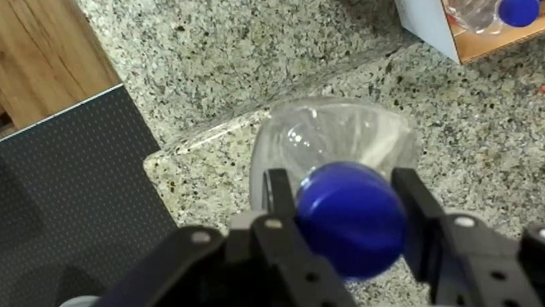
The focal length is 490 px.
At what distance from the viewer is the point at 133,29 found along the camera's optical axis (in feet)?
2.571

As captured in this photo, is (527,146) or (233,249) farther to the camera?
(527,146)

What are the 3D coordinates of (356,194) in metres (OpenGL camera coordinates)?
(0.025, -0.012, -0.146)

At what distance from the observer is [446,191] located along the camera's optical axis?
795 mm

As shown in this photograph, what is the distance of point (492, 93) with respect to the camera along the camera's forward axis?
733 mm

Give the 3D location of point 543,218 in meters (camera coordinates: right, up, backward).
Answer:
(0.445, -0.108, -0.827)

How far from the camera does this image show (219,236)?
119 mm

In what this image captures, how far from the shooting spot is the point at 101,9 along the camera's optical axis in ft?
2.523

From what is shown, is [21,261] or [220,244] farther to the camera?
[21,261]

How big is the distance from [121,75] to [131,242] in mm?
1233

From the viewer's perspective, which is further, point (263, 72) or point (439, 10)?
point (263, 72)

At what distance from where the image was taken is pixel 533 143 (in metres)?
0.768

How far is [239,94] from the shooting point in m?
0.835

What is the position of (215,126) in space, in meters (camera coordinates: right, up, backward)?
(-0.090, 0.042, -0.776)

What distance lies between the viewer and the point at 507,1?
0.474 meters

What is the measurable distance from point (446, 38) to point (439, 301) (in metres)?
0.507

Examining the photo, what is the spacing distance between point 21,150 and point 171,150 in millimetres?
1222

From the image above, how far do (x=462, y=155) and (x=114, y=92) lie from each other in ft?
4.045

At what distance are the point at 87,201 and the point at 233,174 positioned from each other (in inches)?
48.81

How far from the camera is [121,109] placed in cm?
168.3

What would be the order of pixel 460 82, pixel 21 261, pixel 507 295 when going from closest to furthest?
pixel 507 295 < pixel 460 82 < pixel 21 261

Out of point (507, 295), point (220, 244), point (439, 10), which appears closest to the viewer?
point (507, 295)

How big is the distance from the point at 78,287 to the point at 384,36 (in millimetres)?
1697
